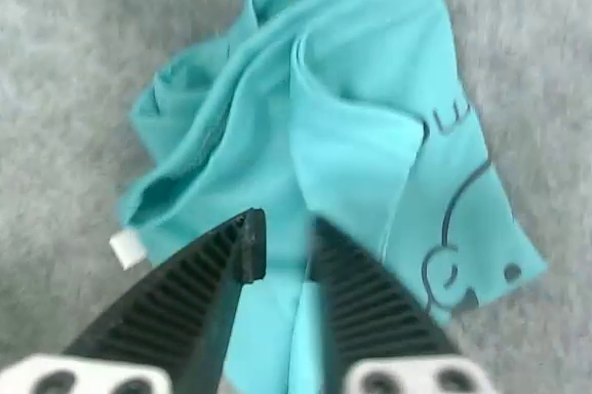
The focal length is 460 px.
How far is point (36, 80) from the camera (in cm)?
20.9
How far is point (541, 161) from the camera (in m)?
0.23
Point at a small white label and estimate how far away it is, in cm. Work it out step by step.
Pixel: (126, 247)
Edges: (119, 231), (136, 264)
Size in the image = √((136 − 119)² + (264 − 231)²) = 37 px
Actual size ≈ 1.8 cm
Distance = focal length × actual size ÷ size in the image = 460 × 1.8 ÷ 37 = 22.4 cm
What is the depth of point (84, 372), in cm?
7.0
